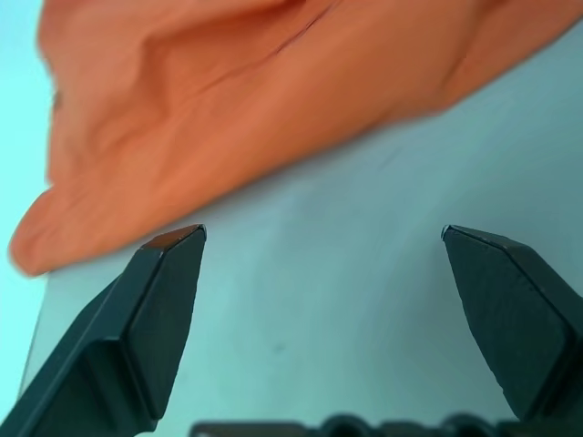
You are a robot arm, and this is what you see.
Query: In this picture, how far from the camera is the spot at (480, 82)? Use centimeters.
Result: 13.0 centimeters
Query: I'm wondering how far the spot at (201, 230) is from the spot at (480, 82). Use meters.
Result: 0.112 meters
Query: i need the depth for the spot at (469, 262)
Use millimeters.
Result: 91 millimeters
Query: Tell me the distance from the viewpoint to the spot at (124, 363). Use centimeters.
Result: 6.0 centimeters
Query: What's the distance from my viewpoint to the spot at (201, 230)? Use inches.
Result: 4.0 inches
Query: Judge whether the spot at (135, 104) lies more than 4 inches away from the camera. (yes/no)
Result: yes
